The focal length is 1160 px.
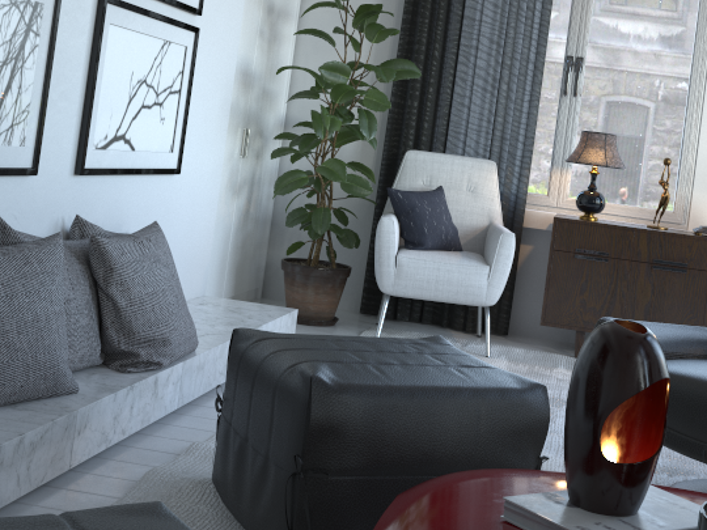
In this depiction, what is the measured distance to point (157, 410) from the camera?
3261 mm

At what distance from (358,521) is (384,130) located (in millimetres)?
3537

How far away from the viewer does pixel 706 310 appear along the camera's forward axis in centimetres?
496

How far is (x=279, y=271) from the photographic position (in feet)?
19.2

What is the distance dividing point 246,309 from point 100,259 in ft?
4.38

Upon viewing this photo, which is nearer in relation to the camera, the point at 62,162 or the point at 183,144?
the point at 62,162

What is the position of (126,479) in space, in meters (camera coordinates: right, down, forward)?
(-0.51, 0.48, 2.80)

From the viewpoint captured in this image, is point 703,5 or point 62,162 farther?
point 703,5

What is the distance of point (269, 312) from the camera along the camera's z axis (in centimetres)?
447

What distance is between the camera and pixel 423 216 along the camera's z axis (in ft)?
16.6

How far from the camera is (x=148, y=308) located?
325 cm

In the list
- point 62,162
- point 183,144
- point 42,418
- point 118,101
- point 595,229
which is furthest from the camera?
point 595,229

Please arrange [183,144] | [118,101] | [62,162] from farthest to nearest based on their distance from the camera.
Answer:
[183,144] > [118,101] > [62,162]

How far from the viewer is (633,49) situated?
17.8 ft

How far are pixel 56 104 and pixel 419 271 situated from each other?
2.03 meters

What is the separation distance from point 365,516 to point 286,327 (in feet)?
7.06

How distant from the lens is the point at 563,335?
559 centimetres

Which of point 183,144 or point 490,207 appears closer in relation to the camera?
point 183,144

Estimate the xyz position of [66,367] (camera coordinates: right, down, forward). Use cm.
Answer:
(-67, 23, 287)

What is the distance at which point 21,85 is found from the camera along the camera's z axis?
299 cm

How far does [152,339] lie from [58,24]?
880mm

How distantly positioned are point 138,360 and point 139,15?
1.10 metres

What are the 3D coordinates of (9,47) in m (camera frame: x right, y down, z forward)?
(-0.84, -0.54, 2.90)
